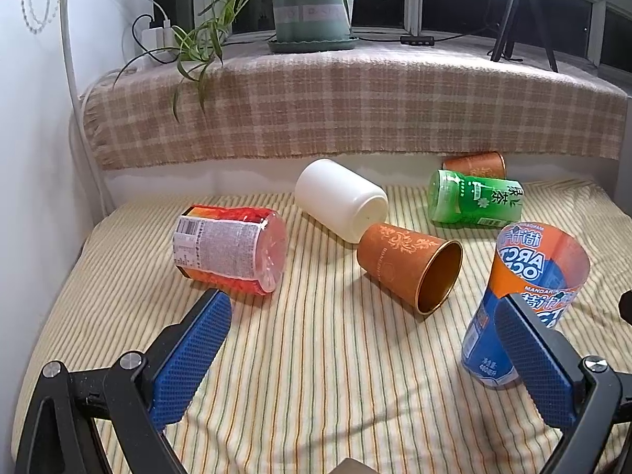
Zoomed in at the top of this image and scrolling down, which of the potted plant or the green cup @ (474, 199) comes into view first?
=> the potted plant
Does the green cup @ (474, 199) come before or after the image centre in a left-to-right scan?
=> after
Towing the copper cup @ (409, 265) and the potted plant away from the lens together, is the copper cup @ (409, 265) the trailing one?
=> yes
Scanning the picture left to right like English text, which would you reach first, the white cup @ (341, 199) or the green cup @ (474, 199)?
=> the white cup
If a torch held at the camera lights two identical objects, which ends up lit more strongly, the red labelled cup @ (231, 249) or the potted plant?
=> the red labelled cup
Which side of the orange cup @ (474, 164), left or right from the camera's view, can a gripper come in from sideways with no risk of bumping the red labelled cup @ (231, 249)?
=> right
